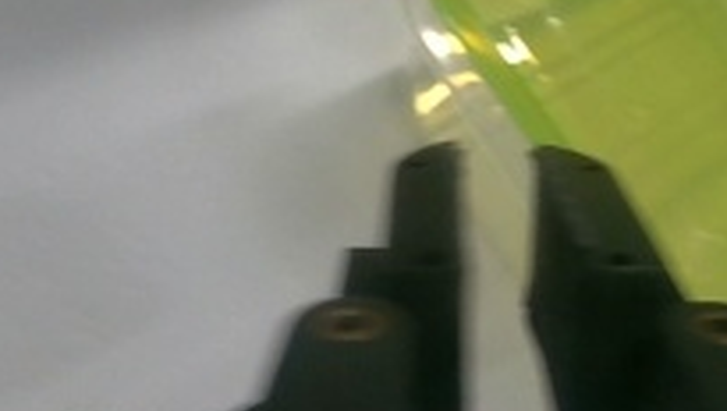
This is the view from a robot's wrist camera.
- the spot at pixel (576, 217) camera distance: 8 centimetres
- distance camera to the spot at pixel (122, 5): 17 centimetres
- depth at the spot at pixel (225, 200): 16 centimetres
